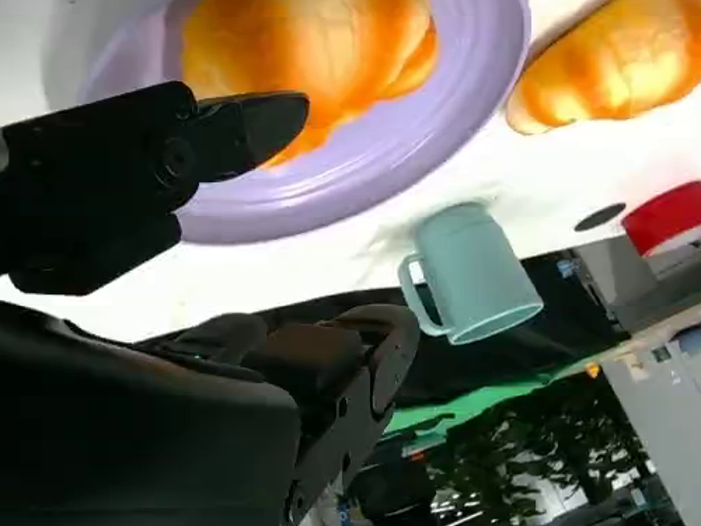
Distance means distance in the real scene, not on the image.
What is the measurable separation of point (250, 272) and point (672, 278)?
7.068 feet

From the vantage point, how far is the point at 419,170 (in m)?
0.32

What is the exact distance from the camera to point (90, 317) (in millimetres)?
390

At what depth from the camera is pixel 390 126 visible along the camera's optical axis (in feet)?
0.97

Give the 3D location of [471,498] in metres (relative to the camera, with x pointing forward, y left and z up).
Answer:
(4.285, -0.930, -1.823)

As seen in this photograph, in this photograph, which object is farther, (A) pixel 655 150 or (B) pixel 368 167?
(A) pixel 655 150

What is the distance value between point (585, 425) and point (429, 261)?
412.1cm

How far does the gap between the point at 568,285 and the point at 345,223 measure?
0.81m

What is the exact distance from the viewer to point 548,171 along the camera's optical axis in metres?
0.45

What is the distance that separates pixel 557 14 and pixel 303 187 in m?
0.15

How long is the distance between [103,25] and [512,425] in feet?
14.86

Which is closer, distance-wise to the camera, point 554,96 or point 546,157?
point 554,96

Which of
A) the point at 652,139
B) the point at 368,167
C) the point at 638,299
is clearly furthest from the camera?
the point at 638,299

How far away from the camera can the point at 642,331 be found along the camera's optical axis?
205.6cm

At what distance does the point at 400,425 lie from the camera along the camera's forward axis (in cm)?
100.9

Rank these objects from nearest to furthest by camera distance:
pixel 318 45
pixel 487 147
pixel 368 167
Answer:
1. pixel 318 45
2. pixel 368 167
3. pixel 487 147

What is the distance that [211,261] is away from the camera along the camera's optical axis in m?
0.38

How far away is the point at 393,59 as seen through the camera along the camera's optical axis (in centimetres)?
19.5

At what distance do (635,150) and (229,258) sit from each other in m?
0.35

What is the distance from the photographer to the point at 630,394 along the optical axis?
8.410 feet

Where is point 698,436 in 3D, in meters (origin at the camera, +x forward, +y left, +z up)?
(2.354, -1.438, -0.722)

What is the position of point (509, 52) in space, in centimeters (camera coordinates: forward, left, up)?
(25.1, -7.1, 9.4)

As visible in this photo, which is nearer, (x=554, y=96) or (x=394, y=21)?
(x=394, y=21)
